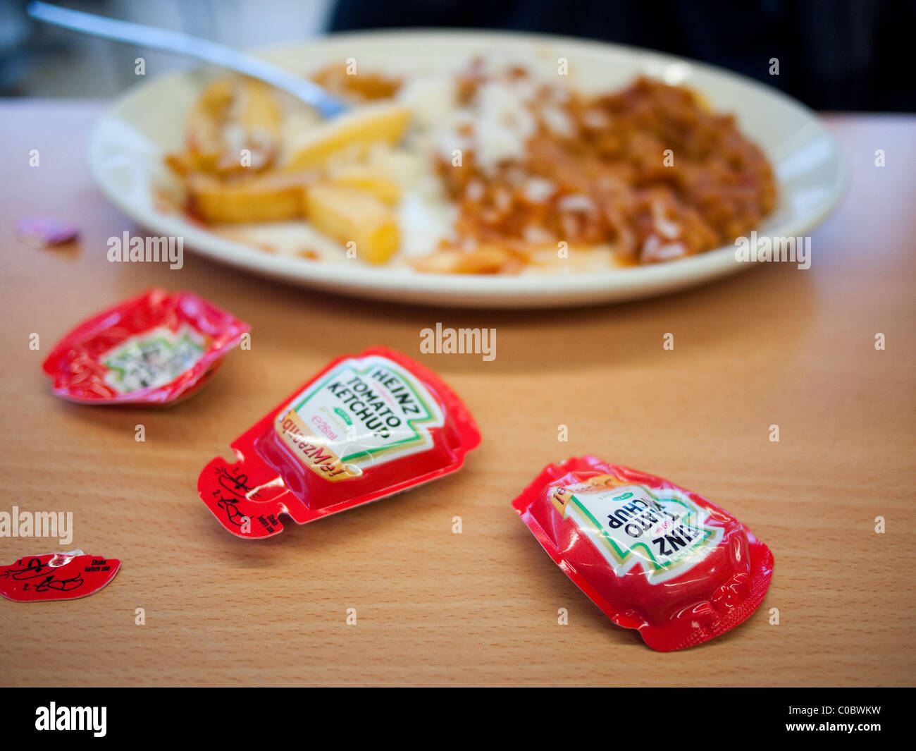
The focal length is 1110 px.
The actual distance between point x=494, y=140 and the french fry near x=348, y=135 is close to 5.8 cm.
The image puts the french fry near x=348, y=135 at a depth of 43.7 cm.
Judging by eye, point x=309, y=593 is 27.2 cm from the camera.
Comparing point x=494, y=140 with point x=107, y=419, the object at greater depth is point x=494, y=140.
Looking through the camera, point x=366, y=507 is about 29.3 cm away.
Point x=309, y=593 and point x=366, y=507 are 3.1 cm apart.
